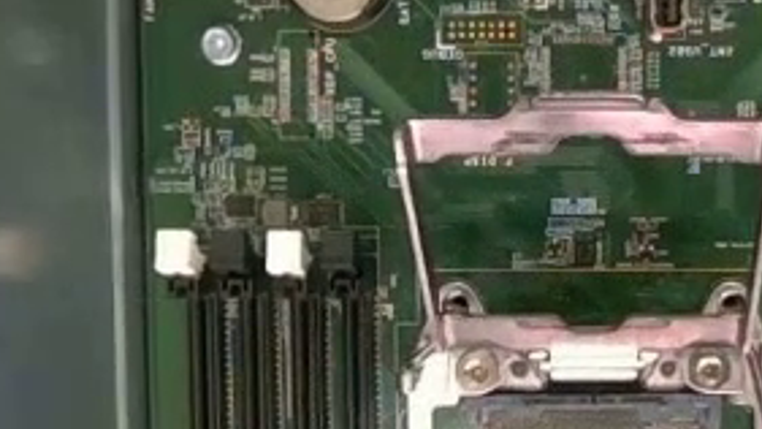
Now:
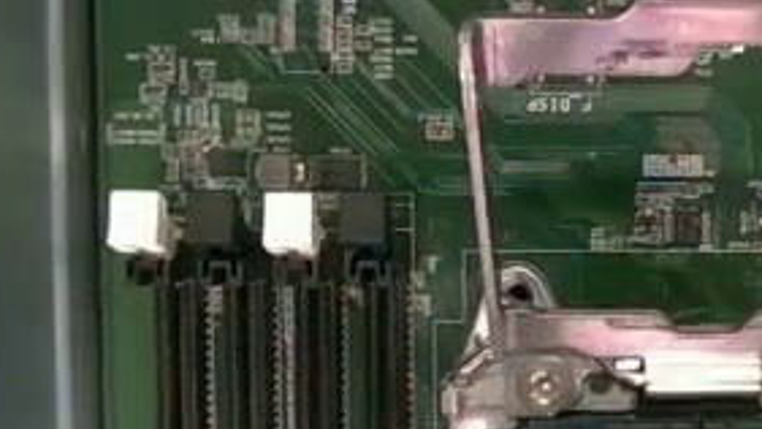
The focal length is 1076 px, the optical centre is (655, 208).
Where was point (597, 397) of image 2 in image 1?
[517, 380]
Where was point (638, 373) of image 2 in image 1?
[546, 361]
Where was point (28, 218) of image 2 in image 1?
[96, 249]
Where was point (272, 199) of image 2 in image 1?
[273, 236]
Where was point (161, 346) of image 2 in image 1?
[192, 342]
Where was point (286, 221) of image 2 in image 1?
[282, 252]
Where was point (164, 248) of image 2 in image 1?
[193, 270]
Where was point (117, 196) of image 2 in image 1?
[161, 234]
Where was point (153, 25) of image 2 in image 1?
[184, 104]
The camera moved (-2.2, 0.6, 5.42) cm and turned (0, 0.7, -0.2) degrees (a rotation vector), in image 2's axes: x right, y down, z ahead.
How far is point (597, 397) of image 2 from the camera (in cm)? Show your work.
In image 1: (517, 380)
Lens distortion: small
Corrected for the turn = (517, 380) rotated by (0, -0.7, 0.2) degrees = (503, 380)
Disparity in x = 503 - 597 = -94 px
Pixels from centre = 503 - 655 = -152 px
Depth = (focal length * move right - pixels from centre * move ahead) / disparity = (1076 * (-2.2) - (-152) * 5.42) / (-94) = (-2367.2 - (-823.84)) / (-94) = -1543.36 / (-94) = 16.4 cm
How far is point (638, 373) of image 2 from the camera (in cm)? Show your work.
In image 1: (546, 361)
Lens distortion: small
Corrected for the turn = (546, 361) rotated by (0, -0.7, 0.2) degrees = (532, 361)
Disparity in x = 532 - 638 = -106 px
Pixels from centre = 532 - 655 = -123 px
Depth = (focal length * move right - pixels from centre * move ahead) / disparity = (1076 * (-2.2) - (-123) * 5.42) / (-106) = (-2367.2 - (-666.66)) / (-106) = -1700.54 / (-106) = 16.0 cm
